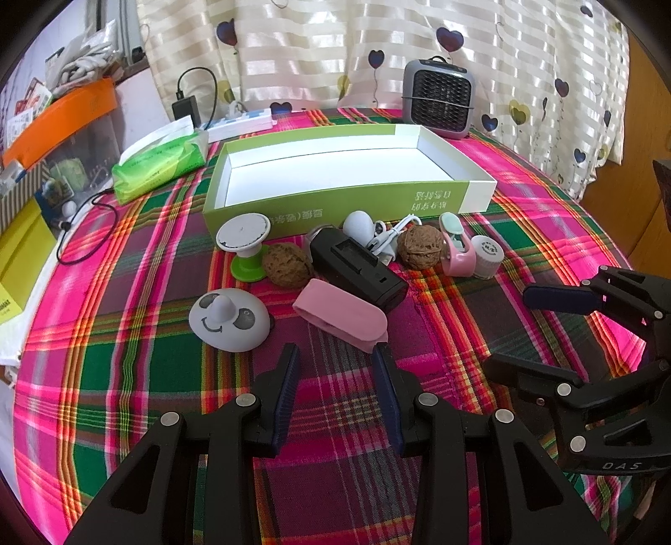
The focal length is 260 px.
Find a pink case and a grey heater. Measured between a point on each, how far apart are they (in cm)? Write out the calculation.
Pink case: pixel (339, 320), depth: about 11.8 cm
Grey heater: pixel (438, 101), depth: about 30.4 cm
Difference in the image plane: about 34.1 cm
Depth difference = 30.4 - 11.8 = 18.6 cm
Straight-line distance = sqrt(difference in the image plane^2 + depth difference^2) = sqrt(34.1^2 + 18.6^2) = 38.8 cm
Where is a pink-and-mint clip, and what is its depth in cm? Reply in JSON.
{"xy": [458, 247], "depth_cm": 15.2}
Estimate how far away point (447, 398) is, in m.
0.112
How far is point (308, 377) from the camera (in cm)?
12.2
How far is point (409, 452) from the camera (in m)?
0.064
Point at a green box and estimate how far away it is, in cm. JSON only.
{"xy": [335, 208], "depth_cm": 17.4}
